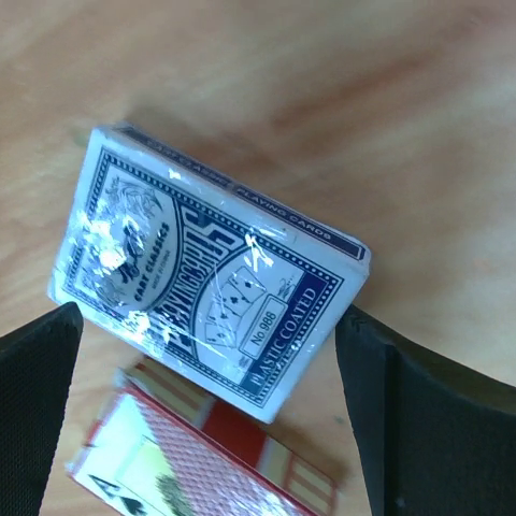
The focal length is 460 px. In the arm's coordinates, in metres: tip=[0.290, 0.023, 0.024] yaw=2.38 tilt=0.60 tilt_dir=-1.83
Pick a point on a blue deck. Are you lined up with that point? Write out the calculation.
Blue deck: pixel (201, 282)
Spot straight below the gripper: (209, 316)
Gap right in the image ≈ 0.000 m
Gap up in the image ≈ 0.014 m
Image right, in the arm's axes = (cos(yaw), sin(yaw)) = (cos(2.38), sin(2.38)) = (-0.724, 0.690)
Image up, in the arm's axes = (-sin(yaw), cos(yaw)) = (-0.690, -0.724)
Move = gap right × image right + gap up × image up = 0.000 × (-0.724, 0.690) + 0.014 × (-0.690, -0.724) = (-0.010, -0.010) m
New position = tip + move = (0.290, 0.023) + (-0.010, -0.010) = (0.280, 0.013) m
Length of the move = √((-0.010)² + (-0.010)²) = 0.014 m
Lined up (within 0.02 m)? 0.014 < 0.02, so yes
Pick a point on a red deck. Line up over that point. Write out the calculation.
Red deck: pixel (206, 468)
Spot straight below the gripper: (209, 316)
Gap right in the image ≈ 0.000 m
Gap up in the image ≈ -0.059 m
Image right, in the arm's axes = (cos(yaw), sin(yaw)) = (cos(2.38), sin(2.38)) = (-0.724, 0.690)
Image up, in the arm's axes = (-sin(yaw), cos(yaw)) = (-0.690, -0.724)
Move = gap right × image right + gap up × image up = 0.000 × (-0.724, 0.690) + (-0.059) × (-0.690, -0.724) = (0.041, 0.043) m
New position = tip + move = (0.290, 0.023) + (0.041, 0.043) = (0.331, 0.066) m
Length of the move = √(0.041² + 0.043²) = 0.059 m
Lined up to begin with (within 0.02 m)? 0.059 ≥ 0.02, so no
